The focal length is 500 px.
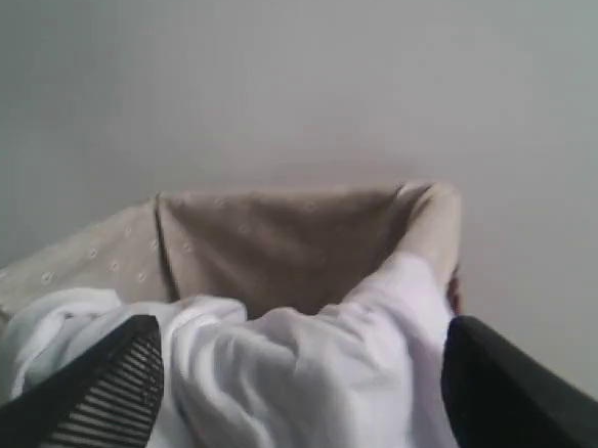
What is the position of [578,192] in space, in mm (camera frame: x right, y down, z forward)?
(280, -32, 509)

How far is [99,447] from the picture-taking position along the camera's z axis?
0.09 metres

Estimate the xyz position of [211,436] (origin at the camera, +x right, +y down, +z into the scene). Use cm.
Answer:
(-3.6, 8.8, 21.2)

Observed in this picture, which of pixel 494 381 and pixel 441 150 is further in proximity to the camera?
pixel 441 150

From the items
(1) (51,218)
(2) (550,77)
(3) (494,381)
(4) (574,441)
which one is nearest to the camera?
(4) (574,441)

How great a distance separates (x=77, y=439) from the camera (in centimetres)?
7.9

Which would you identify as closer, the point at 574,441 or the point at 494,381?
the point at 574,441

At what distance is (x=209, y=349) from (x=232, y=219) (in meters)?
0.33

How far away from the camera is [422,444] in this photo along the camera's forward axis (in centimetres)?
20.5

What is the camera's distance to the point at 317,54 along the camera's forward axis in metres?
0.54

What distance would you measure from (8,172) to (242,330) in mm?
663

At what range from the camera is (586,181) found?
0.50 m

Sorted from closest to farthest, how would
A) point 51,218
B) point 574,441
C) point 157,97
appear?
point 574,441 → point 157,97 → point 51,218

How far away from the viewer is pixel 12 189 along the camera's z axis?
753 mm

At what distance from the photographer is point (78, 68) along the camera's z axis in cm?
63.7

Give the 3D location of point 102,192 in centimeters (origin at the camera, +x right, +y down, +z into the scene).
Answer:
(-27.1, -4.3, 70.2)

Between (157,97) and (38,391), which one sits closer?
(38,391)

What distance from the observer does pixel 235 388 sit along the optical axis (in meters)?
0.21

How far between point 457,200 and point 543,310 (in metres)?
0.23

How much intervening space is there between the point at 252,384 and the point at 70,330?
108mm

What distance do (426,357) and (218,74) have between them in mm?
463

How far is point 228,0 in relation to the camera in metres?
0.55

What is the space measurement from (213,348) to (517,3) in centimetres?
43.1
